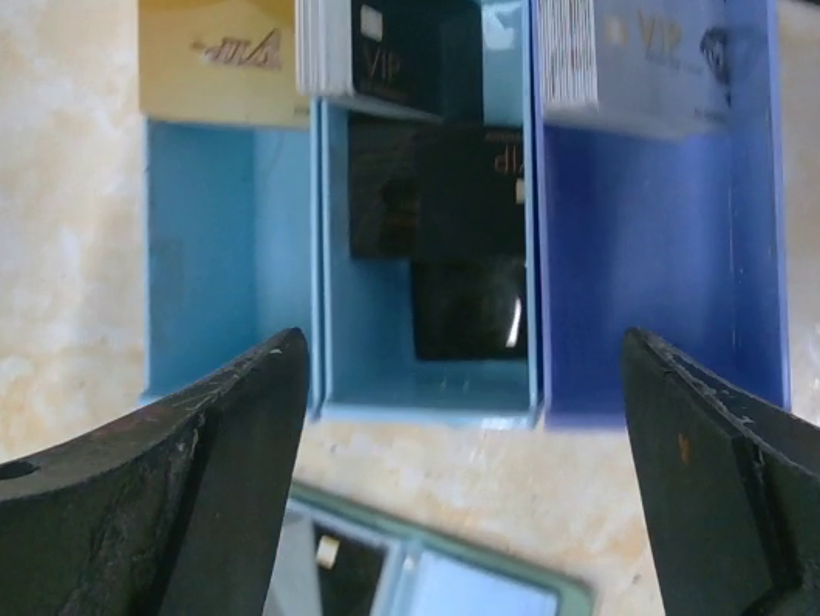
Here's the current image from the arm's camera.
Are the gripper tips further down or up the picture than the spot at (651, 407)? up
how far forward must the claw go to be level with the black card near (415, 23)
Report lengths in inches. 5.6
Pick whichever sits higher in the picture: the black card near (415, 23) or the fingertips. the black card near (415, 23)
